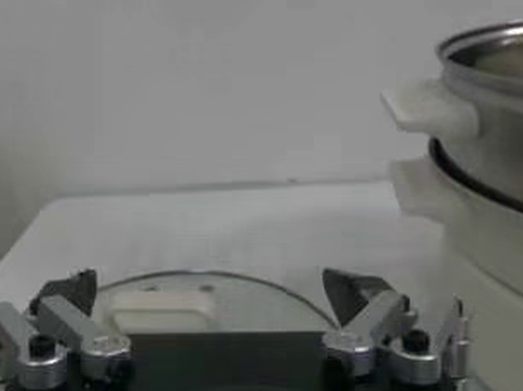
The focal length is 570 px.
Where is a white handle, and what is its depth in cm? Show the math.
Pixel: (426, 110)
Edge pixels: (386, 108), (475, 108)
Size in pixels = 475 - 386 = 89 px
Physical size ≈ 5.3 cm
Distance = focal length · physical size / size in pixels = 570 · 5.3 / 89 = 33.9 cm
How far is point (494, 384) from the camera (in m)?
0.359
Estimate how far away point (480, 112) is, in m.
0.327
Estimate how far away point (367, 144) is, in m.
0.720
